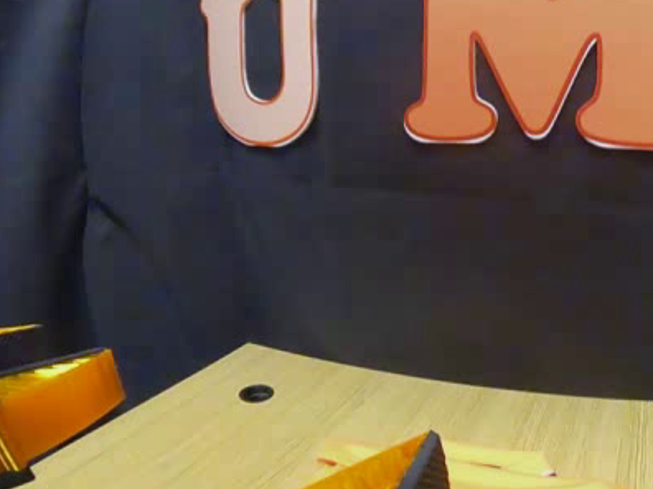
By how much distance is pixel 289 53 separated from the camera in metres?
0.68

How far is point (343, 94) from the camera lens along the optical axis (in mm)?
648

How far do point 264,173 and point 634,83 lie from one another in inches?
20.61

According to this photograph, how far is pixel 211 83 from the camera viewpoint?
2.616 feet

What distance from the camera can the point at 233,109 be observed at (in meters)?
0.78

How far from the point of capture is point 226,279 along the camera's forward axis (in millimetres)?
927

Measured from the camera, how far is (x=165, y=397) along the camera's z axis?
755mm

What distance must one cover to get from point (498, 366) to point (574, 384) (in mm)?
105

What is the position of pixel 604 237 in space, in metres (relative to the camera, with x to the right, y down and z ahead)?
(0.298, -0.006, 0.514)

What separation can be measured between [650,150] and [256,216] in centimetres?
57.1

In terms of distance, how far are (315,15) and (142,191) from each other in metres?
0.45

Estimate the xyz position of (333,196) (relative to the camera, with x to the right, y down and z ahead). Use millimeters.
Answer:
(9, -71, 713)

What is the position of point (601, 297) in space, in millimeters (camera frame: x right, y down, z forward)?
(308, 73, 542)

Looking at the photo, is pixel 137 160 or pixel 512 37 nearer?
pixel 512 37

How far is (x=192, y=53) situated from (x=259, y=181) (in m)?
0.28

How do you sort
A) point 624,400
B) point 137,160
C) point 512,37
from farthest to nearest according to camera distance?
point 137,160, point 624,400, point 512,37

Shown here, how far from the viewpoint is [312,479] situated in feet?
1.74

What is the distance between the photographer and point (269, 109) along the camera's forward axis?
733 mm

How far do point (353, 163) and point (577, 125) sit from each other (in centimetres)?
29.1

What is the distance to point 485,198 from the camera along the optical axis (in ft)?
1.91

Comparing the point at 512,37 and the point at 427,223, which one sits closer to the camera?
the point at 512,37

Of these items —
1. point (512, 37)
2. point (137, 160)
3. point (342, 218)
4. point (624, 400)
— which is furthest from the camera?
point (137, 160)

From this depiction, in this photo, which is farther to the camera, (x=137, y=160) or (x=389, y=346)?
(x=137, y=160)
